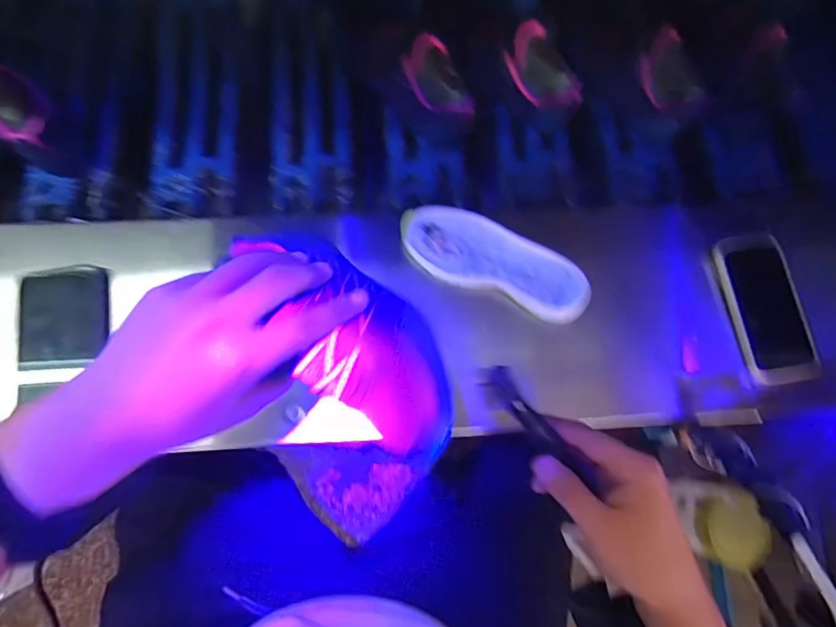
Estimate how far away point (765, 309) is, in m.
0.496
